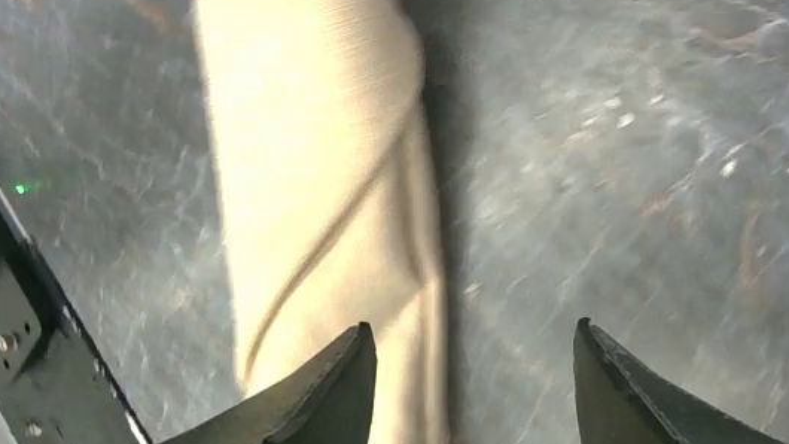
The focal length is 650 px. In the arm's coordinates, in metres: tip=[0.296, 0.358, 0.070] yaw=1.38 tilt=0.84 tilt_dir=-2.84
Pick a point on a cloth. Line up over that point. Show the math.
Cloth: pixel (310, 55)
Going straight down, the gripper lands at: (572, 287)
Error right in the picture ≈ -0.064 m
Error up in the picture ≈ 0.070 m
Picture right, in the arm's axes = (cos(yaw), sin(yaw)) = (cos(1.38), sin(1.38)) = (0.190, 0.982)
Picture up, in the arm's axes = (-sin(yaw), cos(yaw)) = (-0.982, 0.190)
Move = error right · picture right + error up · picture up = -0.064 · (0.190, 0.982) + 0.070 · (-0.982, 0.190) = (-0.081, -0.050) m
New position = tip + move = (0.296, 0.358) + (-0.081, -0.050) = (0.215, 0.308) m
Length of the move = √((-0.081)² + (-0.050)²) = 0.095 m
Lined up to begin with (within 0.02 m)? 0.095 ≥ 0.02, so no
